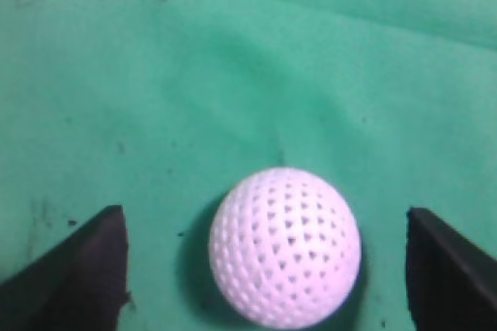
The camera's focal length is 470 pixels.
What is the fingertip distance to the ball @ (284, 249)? It measures 1.3 centimeters.
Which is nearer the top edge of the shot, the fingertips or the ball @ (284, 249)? The fingertips are closer to the top edge than the ball @ (284, 249).
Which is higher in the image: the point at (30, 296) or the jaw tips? In the image, the jaw tips appear higher than the point at (30, 296).
